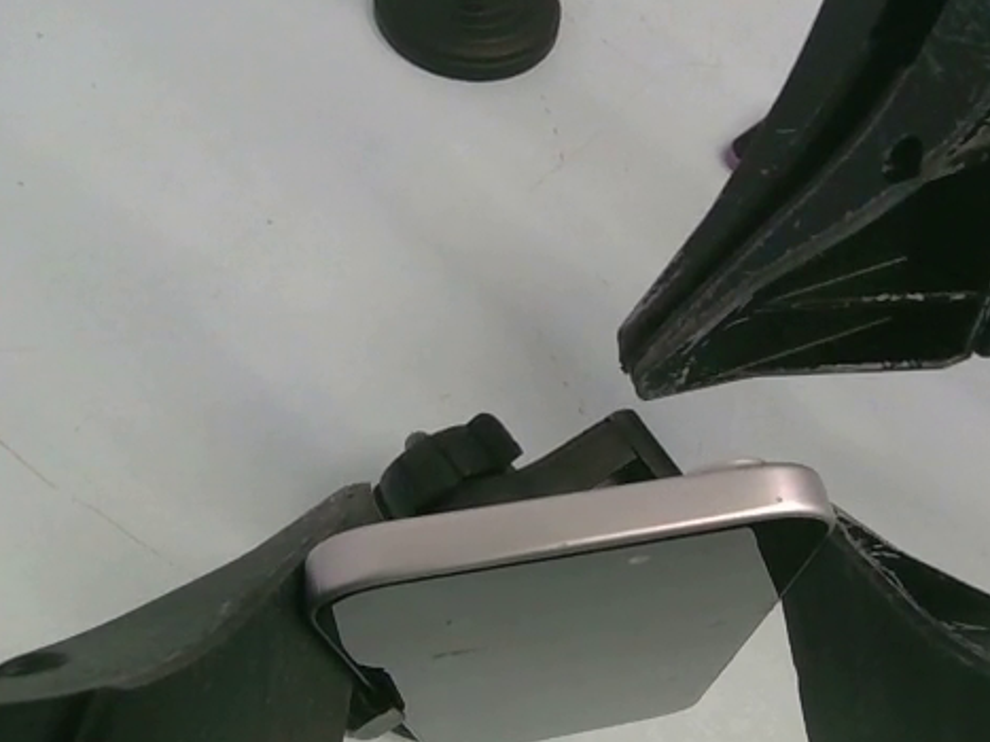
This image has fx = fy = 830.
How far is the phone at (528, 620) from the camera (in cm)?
12.7
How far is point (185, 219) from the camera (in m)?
0.41
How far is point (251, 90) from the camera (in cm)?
45.3
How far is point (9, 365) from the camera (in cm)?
36.6
